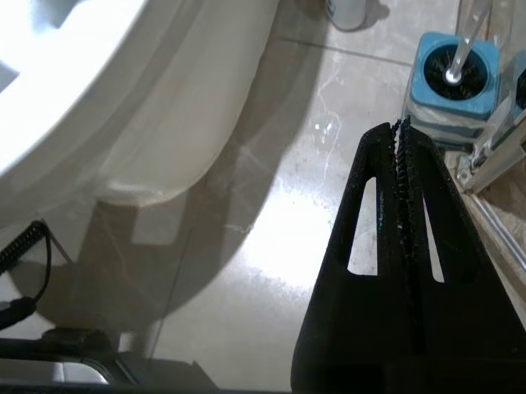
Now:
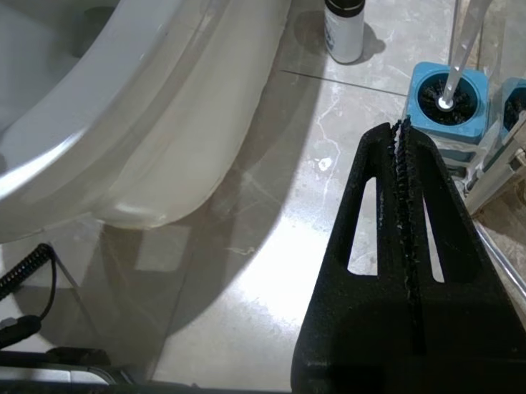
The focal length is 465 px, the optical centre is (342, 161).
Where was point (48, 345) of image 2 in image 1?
[46, 323]
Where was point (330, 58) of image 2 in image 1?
[331, 25]
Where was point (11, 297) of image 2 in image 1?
[6, 275]
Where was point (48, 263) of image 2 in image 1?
[42, 240]
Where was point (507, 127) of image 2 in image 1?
[520, 106]
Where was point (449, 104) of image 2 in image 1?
[457, 78]
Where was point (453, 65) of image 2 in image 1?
[462, 36]
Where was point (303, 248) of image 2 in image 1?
[304, 225]
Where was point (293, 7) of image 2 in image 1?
out of view
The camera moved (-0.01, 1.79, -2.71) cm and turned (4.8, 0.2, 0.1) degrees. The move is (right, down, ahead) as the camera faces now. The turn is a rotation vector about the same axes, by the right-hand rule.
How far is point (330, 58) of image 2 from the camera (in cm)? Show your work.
Match in image 1: (331, 25)
Lens distortion: small
Without the rotation = (331, 25) rotated by (-4.8, -0.2, -0.1) degrees = (329, 66)
Disparity in y = 66 - 58 = 8 px, too small to triangulate
Estimated depth: about 77.2 cm
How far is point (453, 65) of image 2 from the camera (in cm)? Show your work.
Match in image 1: (462, 36)
Lens distortion: small
Without the rotation = (462, 36) rotated by (-4.8, -0.2, -0.1) degrees = (458, 77)
Disparity in y = 77 - 65 = 12 px
Pixels from centre = 77 - 161 = -84 px
Depth = (focal length * move down - pixels from centre * move ahead) / disparity = (465 * 1.79 - (-84) * (-2.71)) / 12 = (832.35 - 227.64) / 12 = 604.71 / 12 = 50.4 cm
